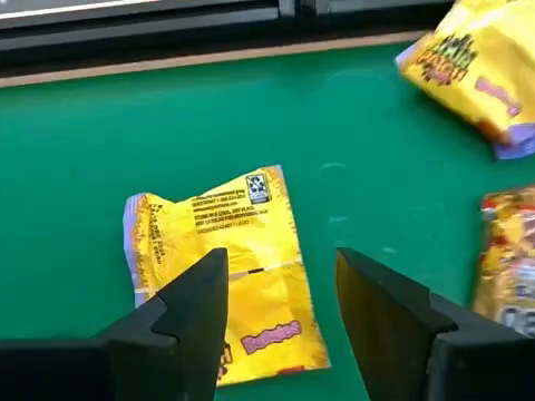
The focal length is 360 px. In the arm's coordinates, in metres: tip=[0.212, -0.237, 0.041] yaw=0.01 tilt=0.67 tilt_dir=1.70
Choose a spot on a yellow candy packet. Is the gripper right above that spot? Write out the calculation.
Yellow candy packet: at (236, 217)
Going straight down, the gripper lands at: (289, 277)
Error right in the image ≈ -0.023 m
Error up in the image ≈ 0.025 m
Image right, in the arm's axes = (cos(yaw), sin(yaw)) = (cos(0.01), sin(0.01)) = (1.000, 0.010)
Image up, in the arm's axes = (-sin(yaw), cos(yaw)) = (-0.010, 1.000)
Move = error right × image right + error up × image up = -0.023 × (1.000, 0.010) + 0.025 × (-0.010, 1.000) = (-0.023, 0.025) m
Target = tip + move = (0.212, -0.237) + (-0.023, 0.025) = (0.189, -0.212) m
Distance to move = √((-0.023)² + 0.025²) = 0.034 m
Lined up (within 0.02 m)? 0.034 ≥ 0.02, so no
